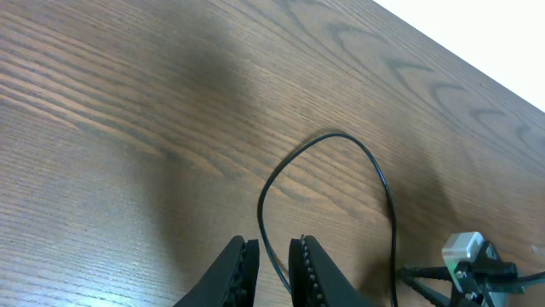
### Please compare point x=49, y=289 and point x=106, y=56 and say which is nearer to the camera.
point x=49, y=289

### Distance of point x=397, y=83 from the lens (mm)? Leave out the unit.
428

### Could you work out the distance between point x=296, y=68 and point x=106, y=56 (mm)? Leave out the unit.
212

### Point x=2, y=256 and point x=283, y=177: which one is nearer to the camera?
point x=2, y=256

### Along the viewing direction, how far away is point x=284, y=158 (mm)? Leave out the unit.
322

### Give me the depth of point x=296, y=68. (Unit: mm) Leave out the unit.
356

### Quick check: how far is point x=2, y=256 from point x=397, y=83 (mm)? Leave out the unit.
490

